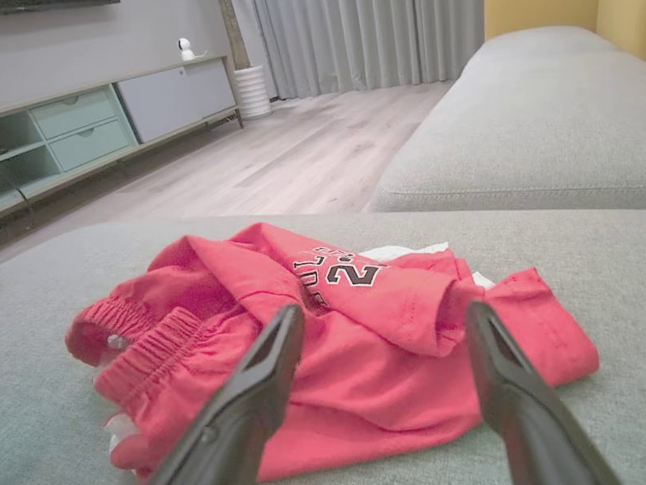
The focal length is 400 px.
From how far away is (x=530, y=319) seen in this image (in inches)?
7.19

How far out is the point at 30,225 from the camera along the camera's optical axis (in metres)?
2.034

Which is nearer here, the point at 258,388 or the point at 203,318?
the point at 258,388

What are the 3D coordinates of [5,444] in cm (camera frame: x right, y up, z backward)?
(-18.2, -11.6, -23.7)

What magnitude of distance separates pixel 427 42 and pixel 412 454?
370.1cm

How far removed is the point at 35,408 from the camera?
25.6 centimetres

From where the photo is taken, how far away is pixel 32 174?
1.974 meters

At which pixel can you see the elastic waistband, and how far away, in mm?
(159,341), 188 mm

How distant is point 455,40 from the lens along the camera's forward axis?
3.238 m

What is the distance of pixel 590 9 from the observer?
207.6 cm

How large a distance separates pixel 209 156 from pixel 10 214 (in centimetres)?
103.1

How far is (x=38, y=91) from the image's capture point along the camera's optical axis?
2.232 m

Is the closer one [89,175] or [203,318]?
[203,318]

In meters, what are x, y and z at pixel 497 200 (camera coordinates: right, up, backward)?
(0.226, 0.055, -0.503)

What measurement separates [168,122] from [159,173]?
1.092ft

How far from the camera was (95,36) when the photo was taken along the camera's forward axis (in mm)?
2490

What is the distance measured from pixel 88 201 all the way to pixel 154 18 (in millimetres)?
1370

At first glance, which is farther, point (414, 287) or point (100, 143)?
point (100, 143)
